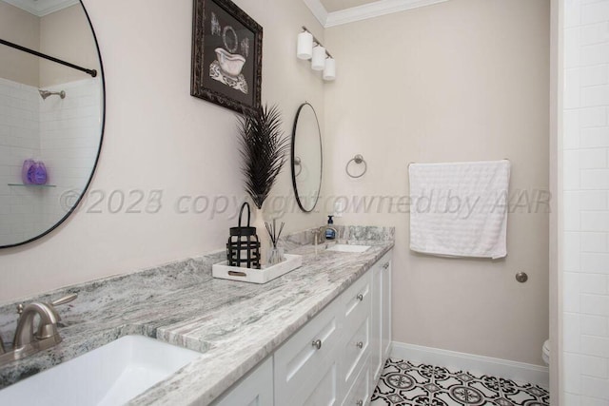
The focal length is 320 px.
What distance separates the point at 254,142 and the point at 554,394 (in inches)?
71.8

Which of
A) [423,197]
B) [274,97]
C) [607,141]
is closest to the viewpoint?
[607,141]

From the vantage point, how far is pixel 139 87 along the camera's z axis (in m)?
1.07

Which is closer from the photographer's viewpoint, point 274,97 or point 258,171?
point 258,171

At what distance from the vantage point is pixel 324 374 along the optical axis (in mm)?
1101

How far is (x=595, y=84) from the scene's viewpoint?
1.28 metres

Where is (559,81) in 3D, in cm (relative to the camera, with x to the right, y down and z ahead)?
(109, -52, 135)

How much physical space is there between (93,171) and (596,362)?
196 centimetres

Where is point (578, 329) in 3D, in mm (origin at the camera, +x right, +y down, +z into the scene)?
(1119, 517, 1301)

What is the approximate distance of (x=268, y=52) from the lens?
1842mm

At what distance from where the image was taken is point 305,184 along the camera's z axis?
7.44 feet

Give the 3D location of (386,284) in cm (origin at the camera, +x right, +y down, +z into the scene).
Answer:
(57, 57, 222)

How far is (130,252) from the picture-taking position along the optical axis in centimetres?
105

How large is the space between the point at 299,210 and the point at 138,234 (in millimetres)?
1225

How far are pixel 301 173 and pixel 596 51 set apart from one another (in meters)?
1.56

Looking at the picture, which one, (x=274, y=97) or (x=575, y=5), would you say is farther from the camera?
(x=274, y=97)

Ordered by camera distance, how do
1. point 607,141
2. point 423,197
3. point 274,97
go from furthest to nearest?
point 423,197 > point 274,97 > point 607,141

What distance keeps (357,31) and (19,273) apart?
2576 millimetres

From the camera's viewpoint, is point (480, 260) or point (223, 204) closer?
point (223, 204)

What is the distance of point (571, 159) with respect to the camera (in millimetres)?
1300

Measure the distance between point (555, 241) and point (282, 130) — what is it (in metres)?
1.51

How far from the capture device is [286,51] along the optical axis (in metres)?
2.04

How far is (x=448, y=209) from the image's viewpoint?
2.20 meters
